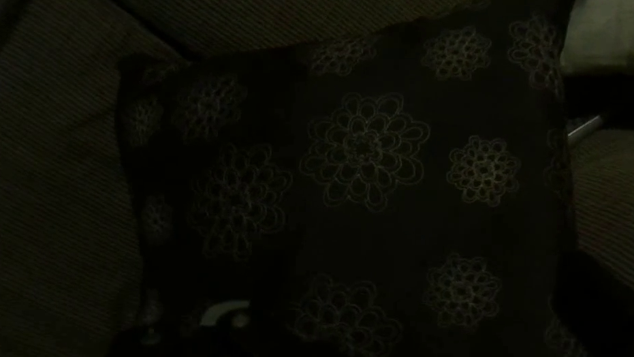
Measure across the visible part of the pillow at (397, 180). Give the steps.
True size ≈ 37.8 cm
Endpoints: (133, 194), (569, 172)
Size in pixels = √((569 − 133)² + (194 − 172)²) = 437 px
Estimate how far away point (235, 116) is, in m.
0.425
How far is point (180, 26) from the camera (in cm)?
52.4
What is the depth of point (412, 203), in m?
0.371
